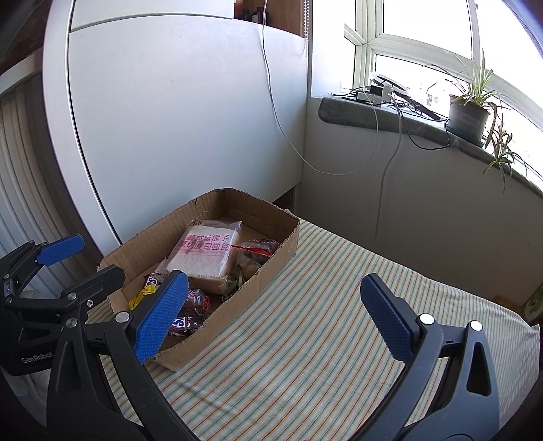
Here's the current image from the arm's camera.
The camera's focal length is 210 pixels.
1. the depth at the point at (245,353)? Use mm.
195 mm.
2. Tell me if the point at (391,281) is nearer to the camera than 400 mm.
Yes.
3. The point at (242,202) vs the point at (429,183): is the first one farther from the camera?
No.
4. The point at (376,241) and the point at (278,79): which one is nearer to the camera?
The point at (278,79).
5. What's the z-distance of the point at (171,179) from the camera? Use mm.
343 mm.
